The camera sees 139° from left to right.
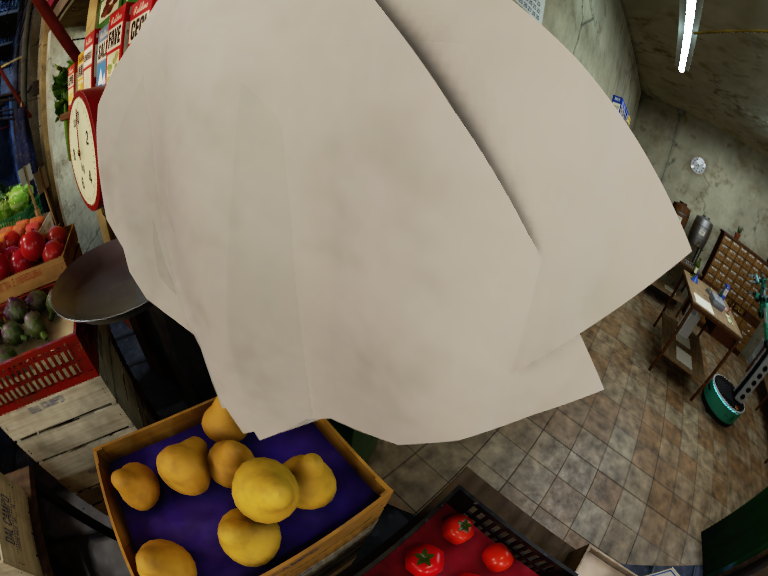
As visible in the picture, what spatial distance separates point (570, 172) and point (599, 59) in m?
2.296

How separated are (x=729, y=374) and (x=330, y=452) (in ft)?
17.307

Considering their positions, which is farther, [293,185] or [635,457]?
[635,457]

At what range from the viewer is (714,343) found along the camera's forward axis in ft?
9.586

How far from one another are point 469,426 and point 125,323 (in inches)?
109.15

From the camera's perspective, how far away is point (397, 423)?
0.590 feet

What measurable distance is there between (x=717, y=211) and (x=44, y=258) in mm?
6688

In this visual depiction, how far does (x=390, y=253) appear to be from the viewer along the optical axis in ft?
0.450

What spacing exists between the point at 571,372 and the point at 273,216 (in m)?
0.177

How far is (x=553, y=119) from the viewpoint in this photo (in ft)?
0.273

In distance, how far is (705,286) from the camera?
231.9cm

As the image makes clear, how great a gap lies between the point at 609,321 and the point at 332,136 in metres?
3.896

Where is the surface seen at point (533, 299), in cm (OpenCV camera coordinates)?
(5.9, 0.4, 11.4)

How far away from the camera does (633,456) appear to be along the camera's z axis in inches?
60.61

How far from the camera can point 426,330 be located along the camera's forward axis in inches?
5.44

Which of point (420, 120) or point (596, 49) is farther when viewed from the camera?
point (596, 49)

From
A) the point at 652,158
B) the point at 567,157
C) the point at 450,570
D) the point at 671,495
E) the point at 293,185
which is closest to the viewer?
the point at 567,157

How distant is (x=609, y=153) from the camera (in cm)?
8.1

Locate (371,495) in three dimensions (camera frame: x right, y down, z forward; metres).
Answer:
(-0.019, 0.322, 0.417)

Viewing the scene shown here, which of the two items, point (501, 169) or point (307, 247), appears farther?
point (307, 247)

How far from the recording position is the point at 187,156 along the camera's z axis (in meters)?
0.151

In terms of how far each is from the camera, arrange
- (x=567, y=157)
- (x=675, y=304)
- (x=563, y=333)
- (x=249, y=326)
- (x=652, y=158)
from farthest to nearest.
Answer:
(x=675, y=304), (x=652, y=158), (x=249, y=326), (x=563, y=333), (x=567, y=157)

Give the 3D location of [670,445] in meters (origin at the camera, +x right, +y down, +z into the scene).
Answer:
(2.325, 1.278, 1.577)
